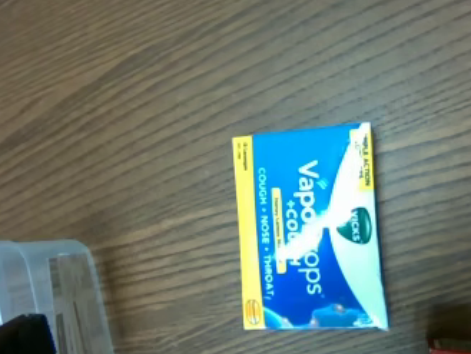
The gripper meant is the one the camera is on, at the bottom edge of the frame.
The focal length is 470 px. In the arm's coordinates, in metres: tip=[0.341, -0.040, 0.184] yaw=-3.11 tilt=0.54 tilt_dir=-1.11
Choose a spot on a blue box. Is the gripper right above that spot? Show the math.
Blue box: at (307, 231)
Spot straight below the gripper: (339, 251)
Offset right in the image ≈ -0.018 m
Offset up in the image ≈ 0.011 m
Image right, in the arm's axes = (cos(yaw), sin(yaw)) = (cos(-3.11), sin(-3.11)) = (-1.000, -0.032)
Image up, in the arm's axes = (-sin(yaw), cos(yaw)) = (0.032, -1.000)
Move = offset right × image right + offset up × image up = -0.018 × (-1.000, -0.032) + 0.011 × (0.032, -1.000) = (0.018, -0.010) m
Goal = tip + move = (0.341, -0.040) + (0.018, -0.010) = (0.359, -0.050) m
Distance to move = √(0.018² + (-0.010)²) = 0.021 m
Lined up (within 0.02 m)? 0.021 ≥ 0.02, so no
